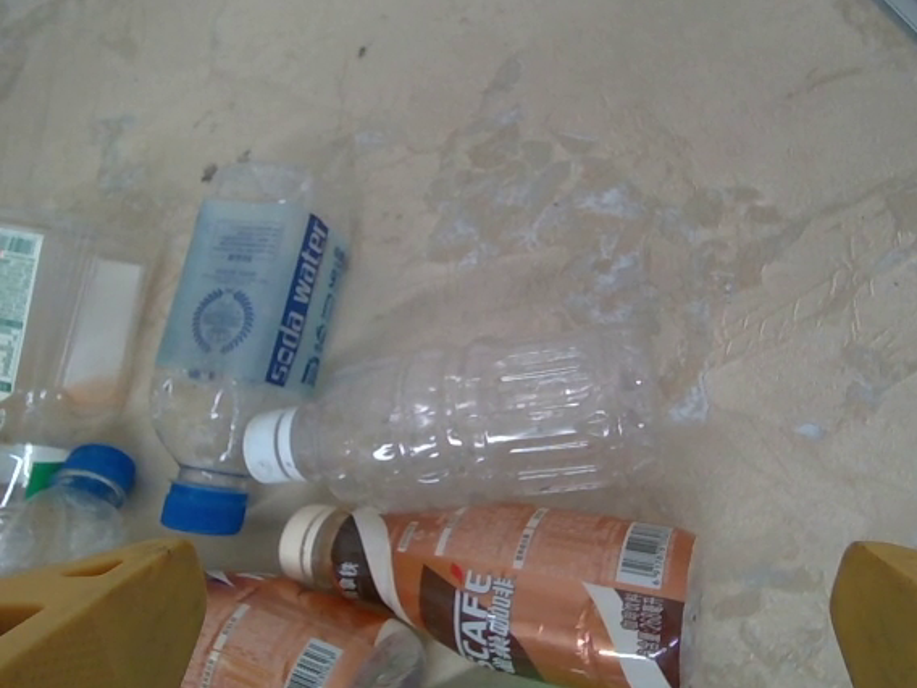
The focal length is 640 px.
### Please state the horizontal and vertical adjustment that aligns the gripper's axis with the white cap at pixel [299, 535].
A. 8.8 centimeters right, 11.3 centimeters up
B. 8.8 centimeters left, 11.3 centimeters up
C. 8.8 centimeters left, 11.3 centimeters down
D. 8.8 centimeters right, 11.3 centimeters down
C

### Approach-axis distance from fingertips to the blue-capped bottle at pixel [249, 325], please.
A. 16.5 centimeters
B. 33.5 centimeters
A

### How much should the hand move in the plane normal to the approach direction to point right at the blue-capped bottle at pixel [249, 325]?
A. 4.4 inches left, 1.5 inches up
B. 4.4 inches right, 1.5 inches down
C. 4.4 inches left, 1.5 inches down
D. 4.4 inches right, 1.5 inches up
C

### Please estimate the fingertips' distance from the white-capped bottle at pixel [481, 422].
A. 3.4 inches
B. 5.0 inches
B

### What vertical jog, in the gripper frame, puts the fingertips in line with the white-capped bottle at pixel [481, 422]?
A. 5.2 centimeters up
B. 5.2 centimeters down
B

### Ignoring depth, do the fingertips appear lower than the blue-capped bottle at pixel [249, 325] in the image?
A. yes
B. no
A

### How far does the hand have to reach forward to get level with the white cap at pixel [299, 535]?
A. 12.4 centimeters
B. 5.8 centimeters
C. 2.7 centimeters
A

